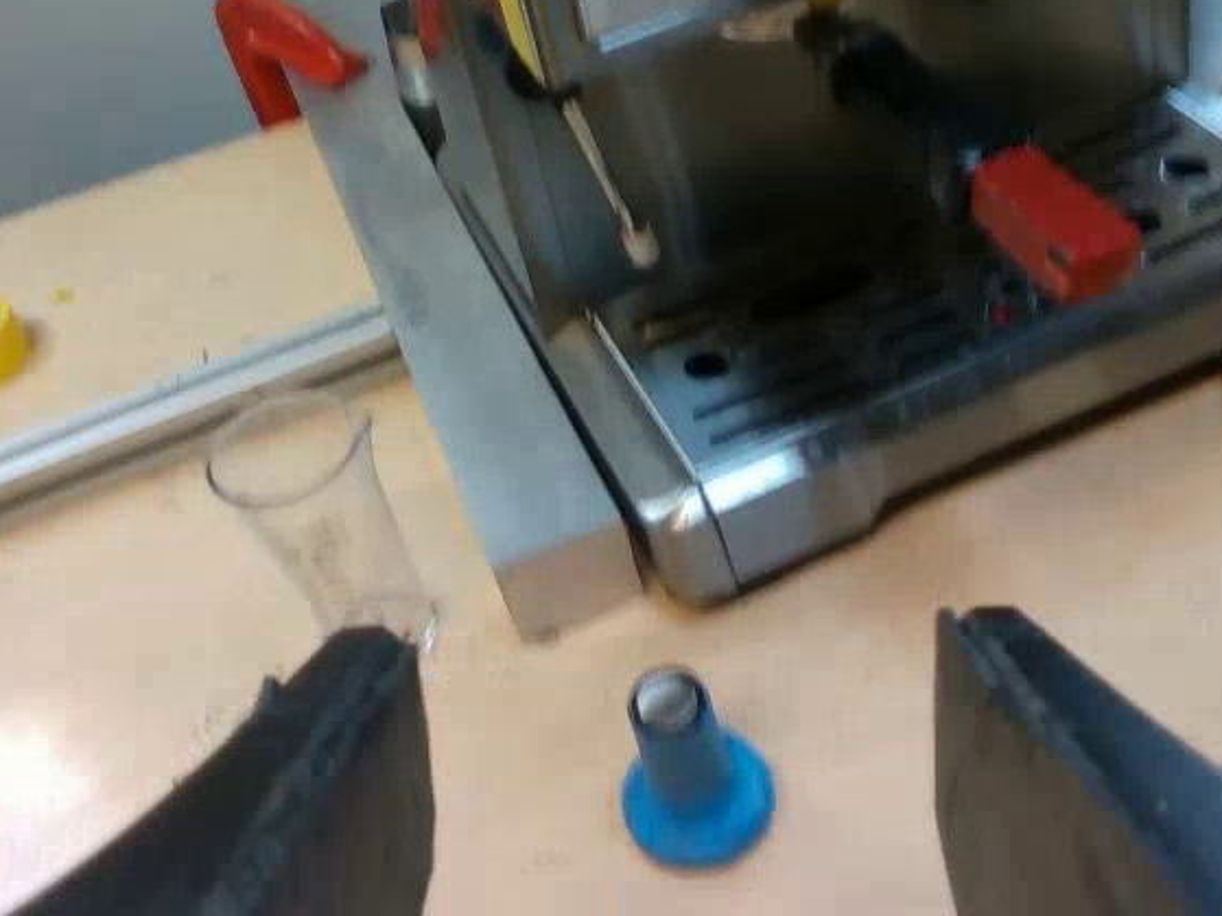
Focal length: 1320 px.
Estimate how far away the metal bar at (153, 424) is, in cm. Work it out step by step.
Actual size ≈ 2.7 cm
Edges: (141, 392), (162, 445)
Size in the image = √((162 - 141)² + (445 - 392)²) = 57 px
Depth = focal length × actual size / size in the image = 1320 × 2.7 / 57 = 62.5 cm
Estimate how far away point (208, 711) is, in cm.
51.5
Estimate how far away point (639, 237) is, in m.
0.53
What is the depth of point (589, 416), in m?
0.52
